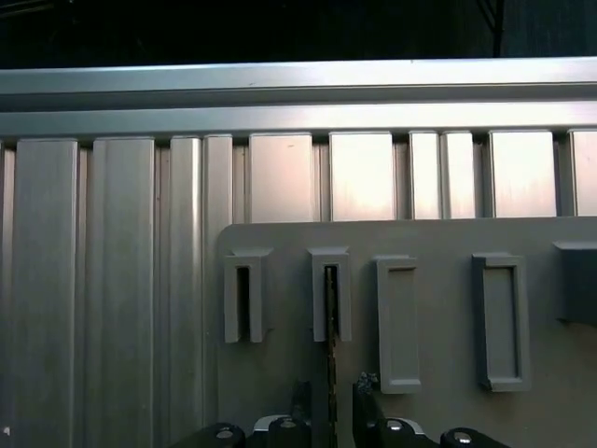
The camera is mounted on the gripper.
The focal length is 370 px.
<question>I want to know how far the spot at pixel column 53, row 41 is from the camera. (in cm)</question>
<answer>101.2cm</answer>
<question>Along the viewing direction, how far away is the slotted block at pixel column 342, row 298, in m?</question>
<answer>0.152m</answer>
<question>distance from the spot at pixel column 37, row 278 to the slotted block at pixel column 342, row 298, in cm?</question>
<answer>14.8cm</answer>
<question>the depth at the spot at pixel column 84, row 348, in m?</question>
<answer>0.177m</answer>
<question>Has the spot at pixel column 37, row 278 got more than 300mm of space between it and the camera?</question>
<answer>No</answer>
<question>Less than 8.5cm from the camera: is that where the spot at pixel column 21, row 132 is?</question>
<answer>No</answer>
